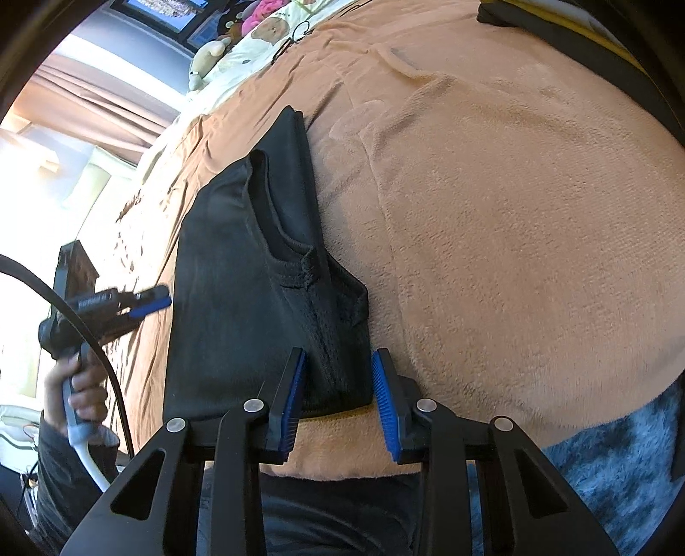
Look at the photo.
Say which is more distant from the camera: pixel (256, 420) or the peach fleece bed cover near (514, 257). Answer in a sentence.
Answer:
It would be the peach fleece bed cover near (514, 257).
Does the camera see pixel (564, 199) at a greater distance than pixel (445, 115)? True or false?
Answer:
False.
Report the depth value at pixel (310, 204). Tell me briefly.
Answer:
Approximately 7.9 inches.
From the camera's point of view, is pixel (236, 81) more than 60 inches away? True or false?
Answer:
False.
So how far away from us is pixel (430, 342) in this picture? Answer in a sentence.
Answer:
I'd estimate 4.8 inches.
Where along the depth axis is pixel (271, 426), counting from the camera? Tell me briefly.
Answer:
2.9 inches, roughly.
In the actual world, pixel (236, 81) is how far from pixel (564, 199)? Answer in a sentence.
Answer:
The distance is about 48.6 inches.
